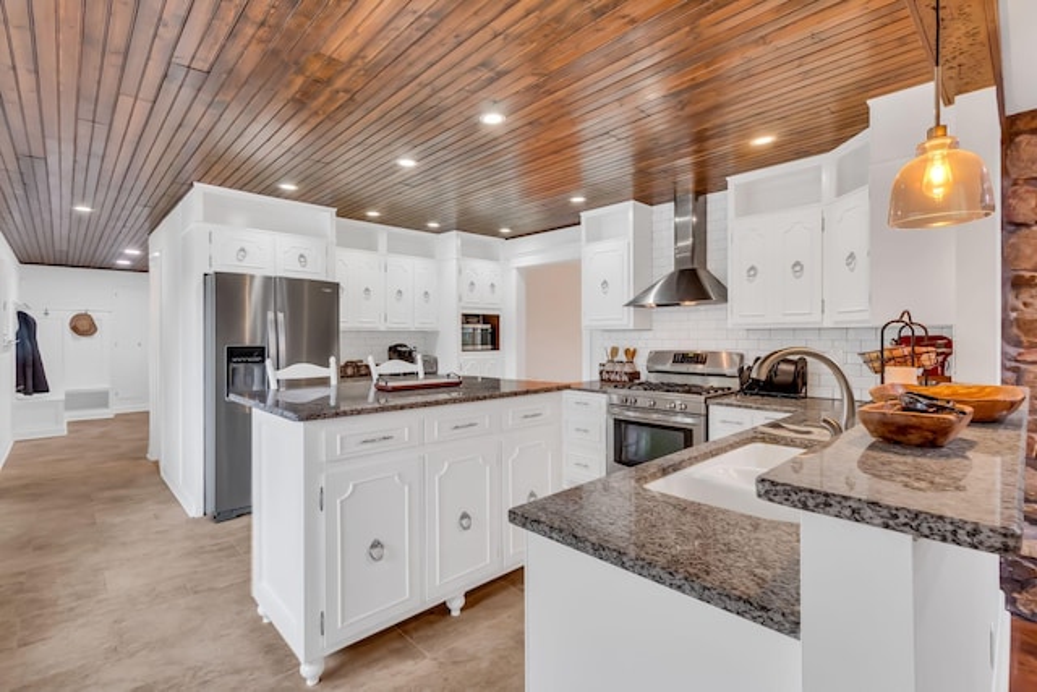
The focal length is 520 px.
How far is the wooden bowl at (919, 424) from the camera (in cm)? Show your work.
Endpoints: (857, 413), (969, 422)
Actual span ≈ 19.2 cm
Span in the image = √((969 - 857)² + (422 - 413)²) = 112 px
Distance from the camera = focal length × actual span / span in the image = 520 × 19.2 / 112 = 89.1 cm
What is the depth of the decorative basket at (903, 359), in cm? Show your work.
Endpoints: (862, 361), (937, 355)
Actual span ≈ 26.7 cm
Span in the image = √((937 - 862)² + (361 - 355)²) = 75 px
Distance from the camera = focal length × actual span / span in the image = 520 × 26.7 / 75 = 185.1 cm
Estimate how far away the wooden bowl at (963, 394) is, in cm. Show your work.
Endpoints: (869, 393), (1025, 400)
Actual span ≈ 35.3 cm
Span in the image = √((1025 - 869)² + (400 - 393)²) = 156 px
Distance from the camera = focal length × actual span / span in the image = 520 × 35.3 / 156 = 117.7 cm
